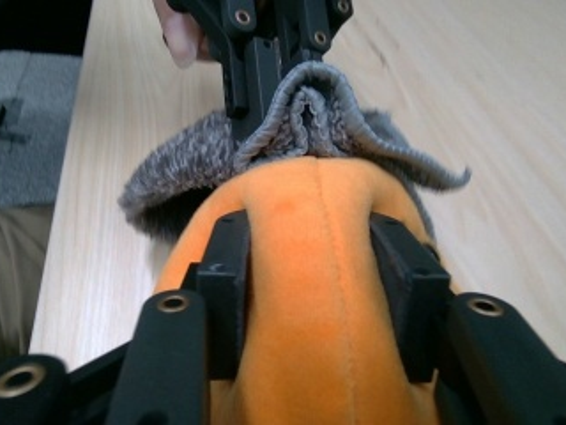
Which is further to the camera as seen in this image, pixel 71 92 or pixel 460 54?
pixel 71 92

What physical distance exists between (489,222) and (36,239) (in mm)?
335

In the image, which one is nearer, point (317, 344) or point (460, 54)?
point (317, 344)

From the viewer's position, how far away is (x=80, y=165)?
0.246 metres

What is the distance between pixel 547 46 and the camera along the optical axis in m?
0.397

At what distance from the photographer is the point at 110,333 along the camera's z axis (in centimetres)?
18.0

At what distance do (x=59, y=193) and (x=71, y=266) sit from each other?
56mm

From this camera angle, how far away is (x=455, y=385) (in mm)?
67

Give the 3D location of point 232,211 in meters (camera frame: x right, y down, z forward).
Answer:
(-0.013, 0.000, 0.096)

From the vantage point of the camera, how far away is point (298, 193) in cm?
9.0

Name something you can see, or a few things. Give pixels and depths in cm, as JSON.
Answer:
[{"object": "orange plush", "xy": [317, 293], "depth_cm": 7.6}]

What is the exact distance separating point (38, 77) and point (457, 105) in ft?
5.115

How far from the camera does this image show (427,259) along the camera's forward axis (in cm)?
7.7

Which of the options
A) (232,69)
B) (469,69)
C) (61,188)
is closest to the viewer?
(232,69)

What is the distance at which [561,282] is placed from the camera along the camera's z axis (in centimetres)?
22.0

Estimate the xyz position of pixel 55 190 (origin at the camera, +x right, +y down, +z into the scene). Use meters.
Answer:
(-0.653, -0.063, 1.073)

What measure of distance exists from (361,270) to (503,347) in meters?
0.030

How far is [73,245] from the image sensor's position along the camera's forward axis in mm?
208
